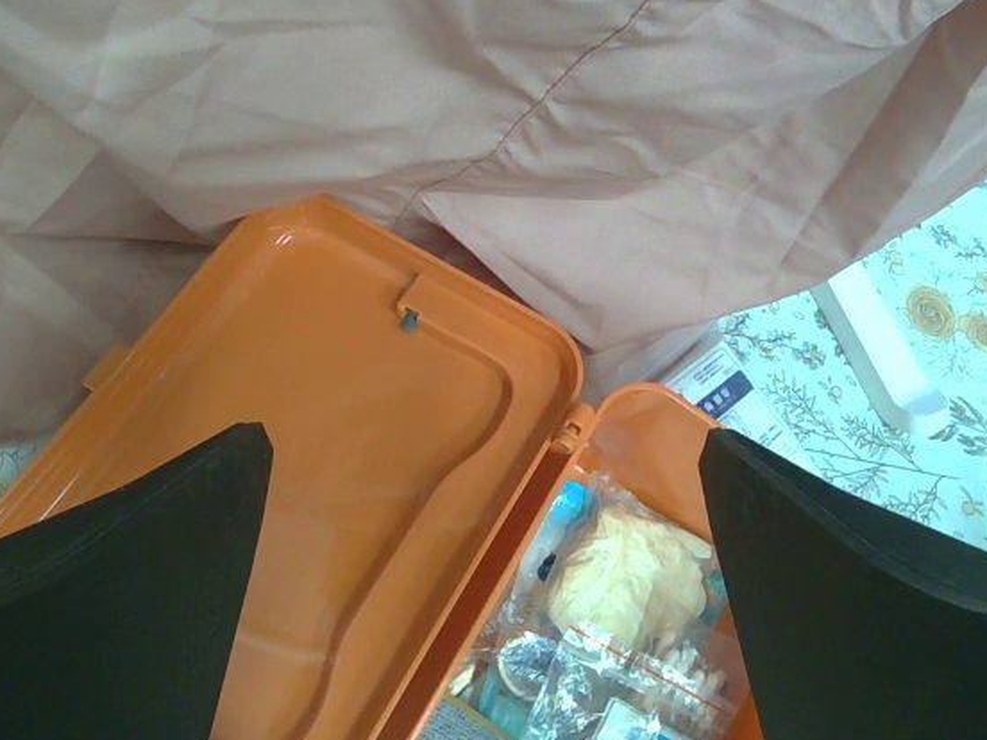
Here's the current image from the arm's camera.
Query: Tell me whether the lid @ (329, 336) is left or right of the end effector.
Result: left
